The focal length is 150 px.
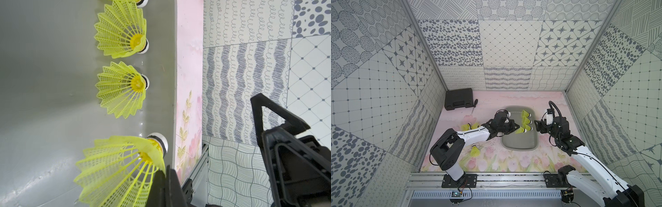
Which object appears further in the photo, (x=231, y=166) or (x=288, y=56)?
(x=231, y=166)

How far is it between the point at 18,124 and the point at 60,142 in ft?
0.13

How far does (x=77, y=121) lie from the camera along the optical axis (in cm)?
16.8

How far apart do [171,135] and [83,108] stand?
5.26 inches

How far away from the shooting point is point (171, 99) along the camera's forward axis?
0.781 ft

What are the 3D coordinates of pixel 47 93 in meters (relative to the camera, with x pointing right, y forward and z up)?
(-0.112, 0.142, 0.009)

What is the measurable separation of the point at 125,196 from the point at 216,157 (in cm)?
61.7

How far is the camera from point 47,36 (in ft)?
0.45

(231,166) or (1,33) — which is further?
(231,166)

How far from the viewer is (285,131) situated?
0.14 metres

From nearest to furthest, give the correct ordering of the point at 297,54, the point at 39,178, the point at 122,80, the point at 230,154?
the point at 39,178, the point at 122,80, the point at 297,54, the point at 230,154

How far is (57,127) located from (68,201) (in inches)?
3.15

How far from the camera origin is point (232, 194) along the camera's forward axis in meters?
0.66

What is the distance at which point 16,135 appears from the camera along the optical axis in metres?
0.13

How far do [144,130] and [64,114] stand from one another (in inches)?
5.16

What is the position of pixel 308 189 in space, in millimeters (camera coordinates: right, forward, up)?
(131, 142, -74)

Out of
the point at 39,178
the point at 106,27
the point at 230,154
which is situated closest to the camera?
the point at 39,178

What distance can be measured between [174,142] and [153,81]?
0.10 meters

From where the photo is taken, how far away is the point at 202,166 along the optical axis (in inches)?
24.26

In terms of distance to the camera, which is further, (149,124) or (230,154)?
(230,154)

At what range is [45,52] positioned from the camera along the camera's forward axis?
5.36 inches

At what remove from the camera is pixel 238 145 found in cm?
60.4

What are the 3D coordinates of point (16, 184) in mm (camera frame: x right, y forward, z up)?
(-127, 130, -64)
